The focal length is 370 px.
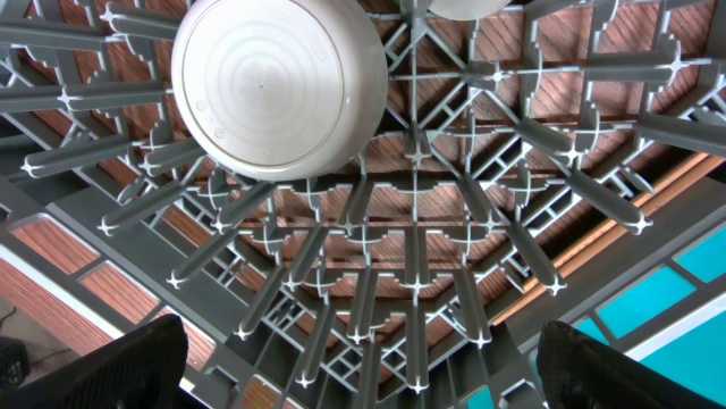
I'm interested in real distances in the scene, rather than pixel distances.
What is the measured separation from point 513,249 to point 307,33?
205 millimetres

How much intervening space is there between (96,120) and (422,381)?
1.029 ft

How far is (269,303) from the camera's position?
0.276m

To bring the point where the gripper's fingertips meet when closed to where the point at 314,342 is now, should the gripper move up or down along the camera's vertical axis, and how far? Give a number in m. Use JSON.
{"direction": "down", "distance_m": 0.069}

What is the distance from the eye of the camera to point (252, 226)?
0.295m

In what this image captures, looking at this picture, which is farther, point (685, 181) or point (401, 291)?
point (401, 291)

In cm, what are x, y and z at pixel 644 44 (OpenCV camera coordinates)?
(18.1, -10.3, 23.5)

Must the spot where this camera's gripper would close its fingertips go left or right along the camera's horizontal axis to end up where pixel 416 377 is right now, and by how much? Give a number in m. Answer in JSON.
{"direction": "right", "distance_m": 0.037}

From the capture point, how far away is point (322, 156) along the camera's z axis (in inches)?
7.48

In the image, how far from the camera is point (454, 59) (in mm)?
238

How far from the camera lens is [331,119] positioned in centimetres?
17.9

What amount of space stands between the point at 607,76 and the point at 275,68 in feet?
0.655

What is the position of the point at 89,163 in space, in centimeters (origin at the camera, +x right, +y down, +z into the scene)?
(-18.9, -2.9, 25.1)

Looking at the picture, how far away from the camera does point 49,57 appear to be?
26.3cm

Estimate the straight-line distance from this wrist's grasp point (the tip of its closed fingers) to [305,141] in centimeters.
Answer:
11.5

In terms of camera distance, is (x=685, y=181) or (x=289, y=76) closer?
(x=289, y=76)

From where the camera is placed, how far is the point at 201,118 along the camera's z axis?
188 millimetres

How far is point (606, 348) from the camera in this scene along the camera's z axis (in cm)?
7.6

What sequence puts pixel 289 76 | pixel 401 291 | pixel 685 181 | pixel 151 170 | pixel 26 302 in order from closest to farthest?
1. pixel 289 76
2. pixel 151 170
3. pixel 685 181
4. pixel 401 291
5. pixel 26 302

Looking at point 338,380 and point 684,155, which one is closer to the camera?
point 684,155

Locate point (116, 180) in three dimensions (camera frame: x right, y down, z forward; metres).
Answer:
(-0.209, -0.021, 0.308)

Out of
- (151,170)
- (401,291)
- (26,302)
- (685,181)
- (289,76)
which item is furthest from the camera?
(26,302)

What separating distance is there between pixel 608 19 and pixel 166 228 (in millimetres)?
348

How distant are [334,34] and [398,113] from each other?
9.7 centimetres

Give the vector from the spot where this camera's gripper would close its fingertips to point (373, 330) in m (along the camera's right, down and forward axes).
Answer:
(0.009, 0.075, 0.227)

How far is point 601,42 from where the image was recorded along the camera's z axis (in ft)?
0.779

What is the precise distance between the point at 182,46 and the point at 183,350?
0.480 feet
